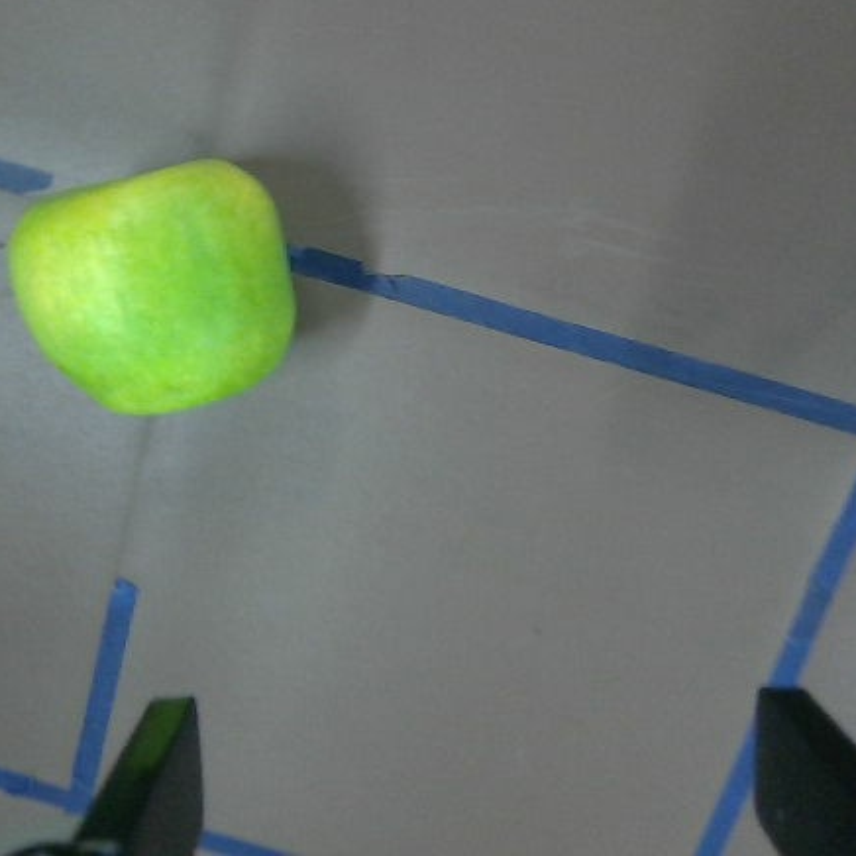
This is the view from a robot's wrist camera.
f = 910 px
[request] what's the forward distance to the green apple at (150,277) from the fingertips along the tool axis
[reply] 4.2 in in the pointing direction.
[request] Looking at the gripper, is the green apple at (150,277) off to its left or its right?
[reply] Hmm, left.
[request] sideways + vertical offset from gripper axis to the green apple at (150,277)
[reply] Shift 3.3 in left and 3.0 in up.
